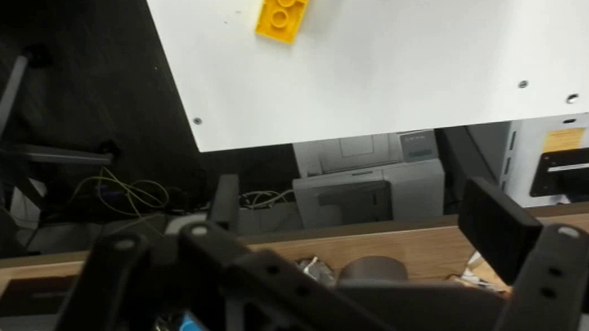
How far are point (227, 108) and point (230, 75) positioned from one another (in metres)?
0.036

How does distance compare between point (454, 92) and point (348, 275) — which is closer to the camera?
point (454, 92)

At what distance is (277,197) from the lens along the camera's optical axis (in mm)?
1553

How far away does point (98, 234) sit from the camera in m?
1.658

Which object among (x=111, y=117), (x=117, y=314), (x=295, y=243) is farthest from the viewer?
(x=111, y=117)

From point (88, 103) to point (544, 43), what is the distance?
1.285 metres

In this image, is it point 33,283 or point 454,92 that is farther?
point 33,283

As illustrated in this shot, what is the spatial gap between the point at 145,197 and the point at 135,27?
0.691 m

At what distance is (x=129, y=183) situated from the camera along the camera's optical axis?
1533 mm

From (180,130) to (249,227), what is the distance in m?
0.450

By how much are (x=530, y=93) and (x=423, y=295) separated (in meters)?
0.352

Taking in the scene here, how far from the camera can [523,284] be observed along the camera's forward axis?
89 millimetres

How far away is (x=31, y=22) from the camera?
1.112 meters

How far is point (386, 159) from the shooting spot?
118.9 cm

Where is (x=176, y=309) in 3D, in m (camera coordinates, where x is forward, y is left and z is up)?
(0.115, 0.034, -0.041)

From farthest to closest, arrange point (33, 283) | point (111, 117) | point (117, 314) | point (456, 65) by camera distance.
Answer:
point (111, 117) → point (33, 283) → point (456, 65) → point (117, 314)

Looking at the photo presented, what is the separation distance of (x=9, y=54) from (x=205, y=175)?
71.0 centimetres

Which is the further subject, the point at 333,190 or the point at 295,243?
the point at 333,190

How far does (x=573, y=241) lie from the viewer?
0.115 metres

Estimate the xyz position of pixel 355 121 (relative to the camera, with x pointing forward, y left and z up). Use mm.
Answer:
(399, -58, 42)

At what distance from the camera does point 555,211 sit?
62.2 centimetres

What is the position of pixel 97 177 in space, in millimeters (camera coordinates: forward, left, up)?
(1505, 738, -44)

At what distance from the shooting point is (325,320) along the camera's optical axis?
0.073 m
